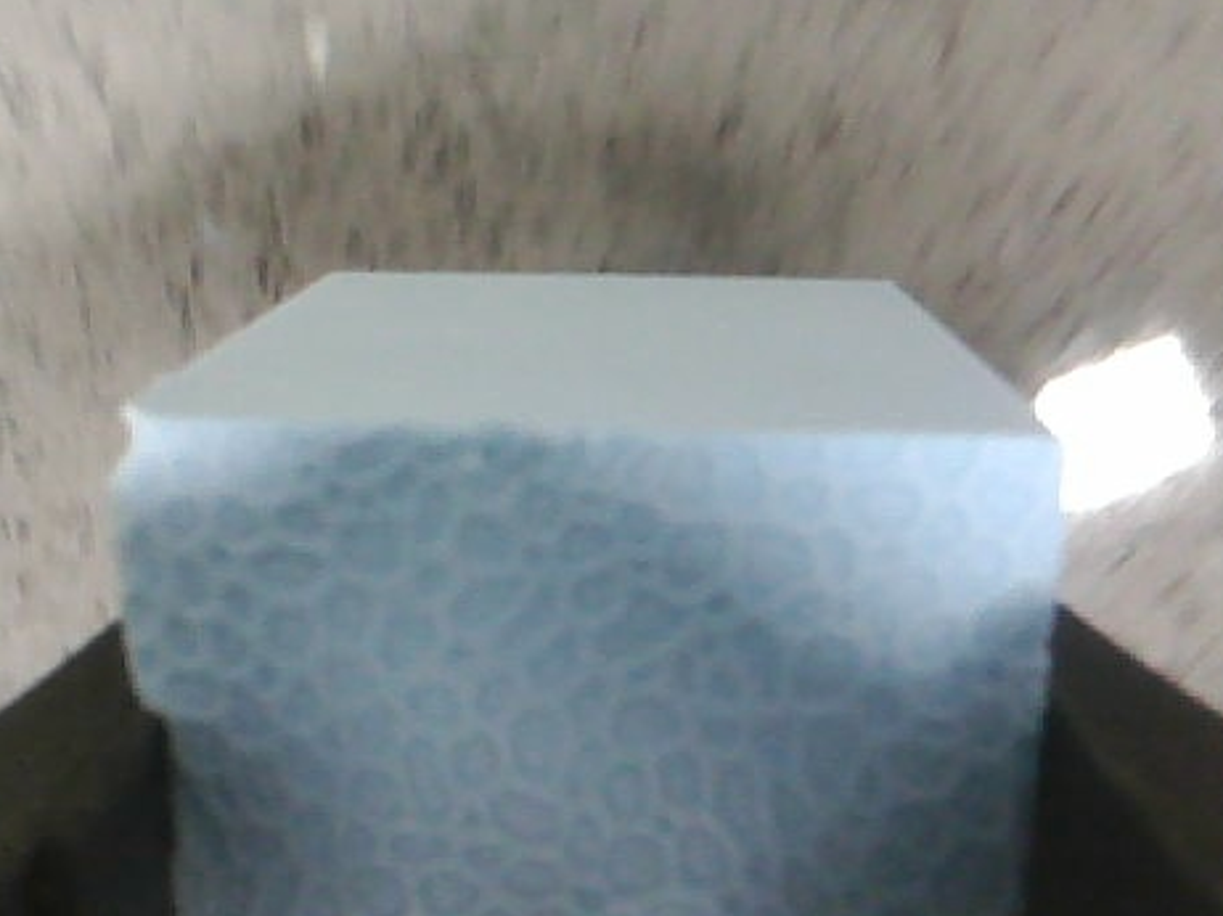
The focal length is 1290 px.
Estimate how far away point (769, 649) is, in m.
0.081
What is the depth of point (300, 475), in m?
0.079
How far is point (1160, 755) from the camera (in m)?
0.079
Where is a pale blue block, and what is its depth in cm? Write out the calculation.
Location: (588, 655)
Edges: (131, 640), (1044, 640)
Span in the image = 1044 - 131 = 913 px
Real span ≈ 5.7 cm
Depth = focal length · real span / span in the image = 1290 · 5.7 / 913 = 8.1 cm
